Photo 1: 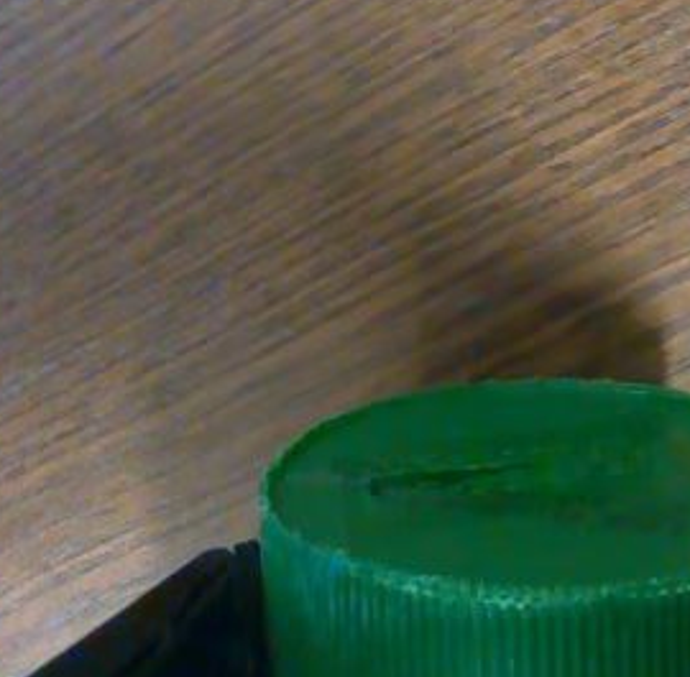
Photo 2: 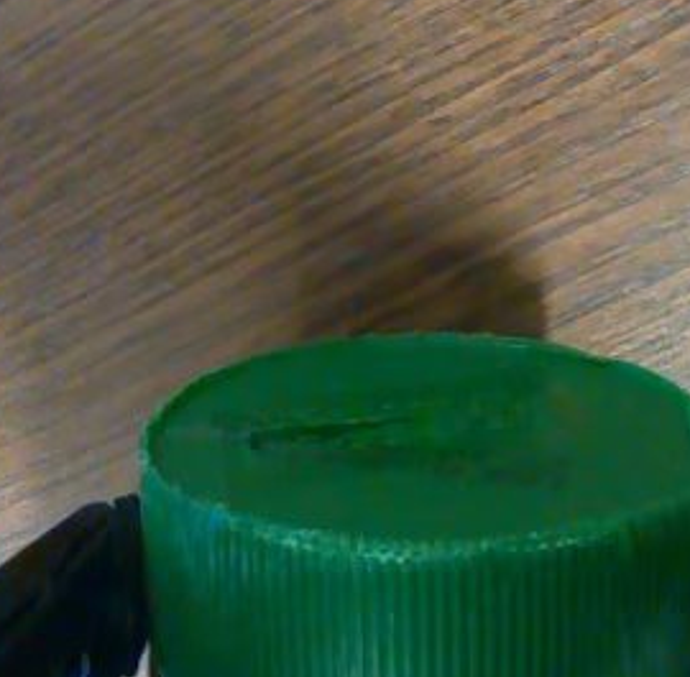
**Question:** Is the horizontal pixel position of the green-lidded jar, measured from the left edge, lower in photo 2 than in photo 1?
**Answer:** yes

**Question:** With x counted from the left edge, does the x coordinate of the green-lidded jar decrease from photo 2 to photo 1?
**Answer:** no

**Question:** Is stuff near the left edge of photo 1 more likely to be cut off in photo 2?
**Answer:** yes

